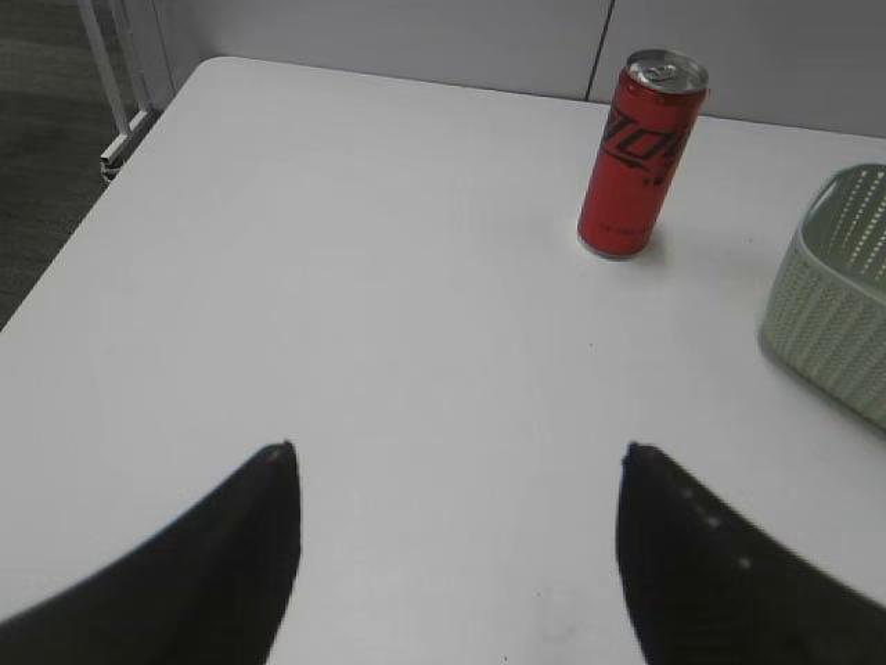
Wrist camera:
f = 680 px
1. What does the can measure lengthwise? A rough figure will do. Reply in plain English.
Roughly 15cm.
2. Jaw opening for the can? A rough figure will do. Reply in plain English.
Something like 6cm.
